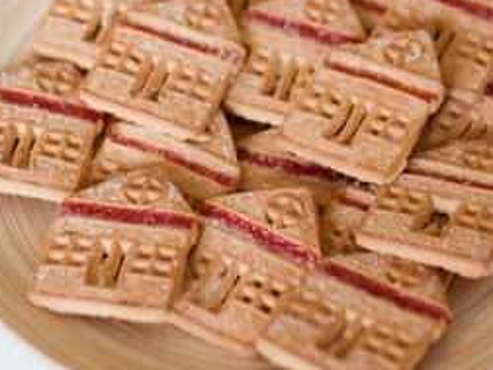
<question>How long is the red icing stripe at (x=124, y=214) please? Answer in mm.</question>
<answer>52 mm.</answer>
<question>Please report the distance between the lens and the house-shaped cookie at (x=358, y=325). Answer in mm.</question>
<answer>717 mm.</answer>
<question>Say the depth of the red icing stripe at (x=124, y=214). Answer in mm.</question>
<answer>747 mm.</answer>
